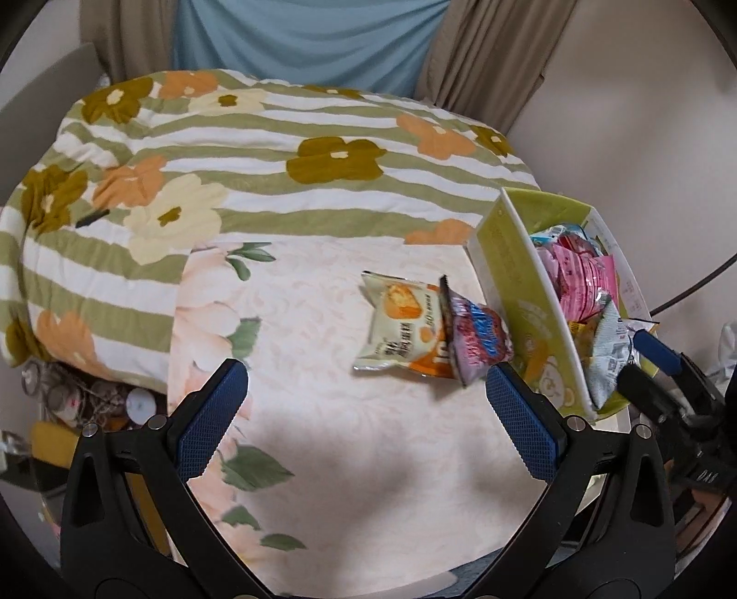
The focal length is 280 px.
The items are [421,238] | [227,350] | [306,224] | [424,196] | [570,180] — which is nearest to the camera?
[227,350]

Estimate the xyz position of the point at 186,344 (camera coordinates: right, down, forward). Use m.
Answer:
(-0.196, 0.068, 0.256)

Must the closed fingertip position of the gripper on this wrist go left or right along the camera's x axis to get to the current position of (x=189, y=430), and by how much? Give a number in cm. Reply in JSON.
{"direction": "left", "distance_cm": 5.1}

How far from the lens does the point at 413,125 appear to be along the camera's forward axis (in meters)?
0.870

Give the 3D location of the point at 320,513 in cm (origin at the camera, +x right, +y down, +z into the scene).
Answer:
(-4.6, 22.6, 20.5)

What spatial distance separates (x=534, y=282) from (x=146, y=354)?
65.0 cm

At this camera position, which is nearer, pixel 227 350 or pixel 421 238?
pixel 227 350

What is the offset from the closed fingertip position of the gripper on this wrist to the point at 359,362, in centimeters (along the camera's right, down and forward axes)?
(-0.8, 4.2, 13.1)

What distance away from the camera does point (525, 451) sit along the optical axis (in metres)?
0.069

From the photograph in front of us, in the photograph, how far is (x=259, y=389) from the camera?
25.7 cm

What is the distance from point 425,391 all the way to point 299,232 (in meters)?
0.426

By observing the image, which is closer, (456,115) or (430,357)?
(430,357)

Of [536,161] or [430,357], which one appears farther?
[536,161]

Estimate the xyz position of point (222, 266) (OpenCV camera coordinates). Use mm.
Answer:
(-178, -18, 314)

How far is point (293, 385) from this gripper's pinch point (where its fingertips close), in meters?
0.173

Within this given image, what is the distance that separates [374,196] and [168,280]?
51.0 cm

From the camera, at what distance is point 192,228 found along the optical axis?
1.774ft

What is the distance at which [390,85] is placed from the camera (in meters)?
1.235

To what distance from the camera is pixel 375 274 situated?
1.039ft

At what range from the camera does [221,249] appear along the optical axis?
33.3 cm

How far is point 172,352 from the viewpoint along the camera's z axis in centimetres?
24.6

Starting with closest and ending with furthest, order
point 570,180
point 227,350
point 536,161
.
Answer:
1. point 227,350
2. point 570,180
3. point 536,161

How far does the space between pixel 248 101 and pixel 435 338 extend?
954 millimetres

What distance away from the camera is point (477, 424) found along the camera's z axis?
286 millimetres

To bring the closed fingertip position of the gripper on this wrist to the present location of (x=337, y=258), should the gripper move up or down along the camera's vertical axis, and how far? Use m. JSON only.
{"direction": "up", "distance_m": 0.065}

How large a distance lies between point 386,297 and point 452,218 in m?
0.525

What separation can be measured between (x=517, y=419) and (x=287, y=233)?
56.8 centimetres
